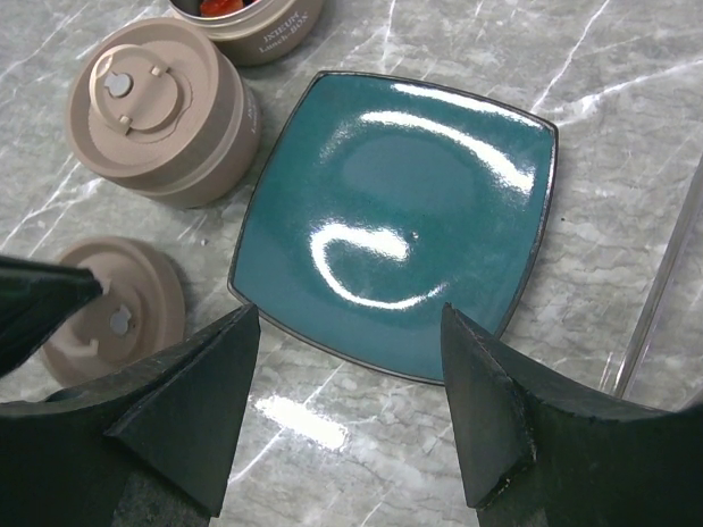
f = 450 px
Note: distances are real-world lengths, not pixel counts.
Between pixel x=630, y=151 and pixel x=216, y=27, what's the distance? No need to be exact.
29 cm
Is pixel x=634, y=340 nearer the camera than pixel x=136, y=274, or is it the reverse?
pixel x=634, y=340
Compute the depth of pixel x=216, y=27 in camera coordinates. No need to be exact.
31 cm
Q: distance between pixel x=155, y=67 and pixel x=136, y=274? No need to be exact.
14 cm
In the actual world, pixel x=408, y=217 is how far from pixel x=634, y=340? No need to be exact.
15 cm
